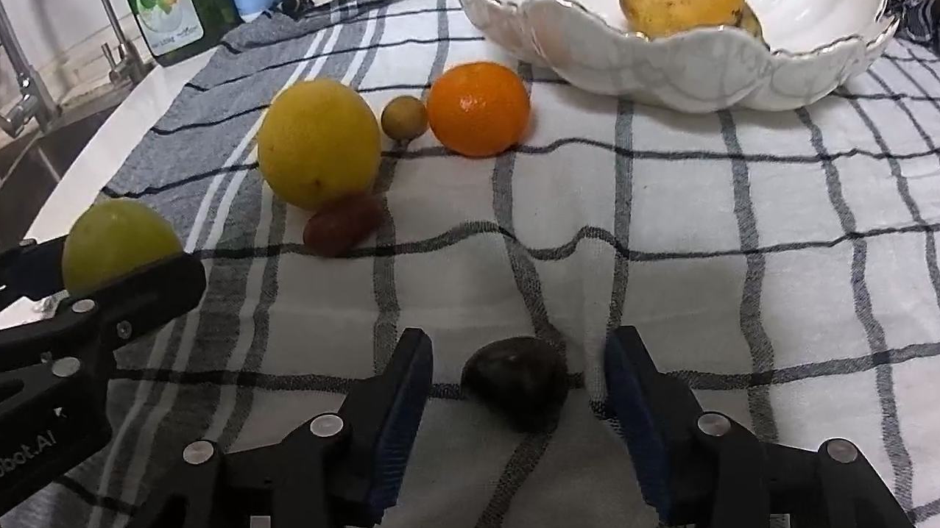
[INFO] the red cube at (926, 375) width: Not visible
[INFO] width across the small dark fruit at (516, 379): 1 inch
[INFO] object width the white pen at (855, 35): Not in view
